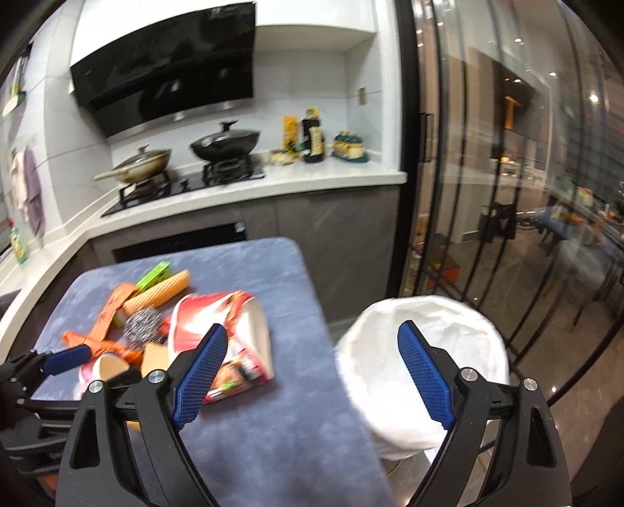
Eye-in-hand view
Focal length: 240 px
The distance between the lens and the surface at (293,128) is 116.3 cm.
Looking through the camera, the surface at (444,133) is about 64.3 cm away.
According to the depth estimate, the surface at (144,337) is 28.5 cm from the camera.
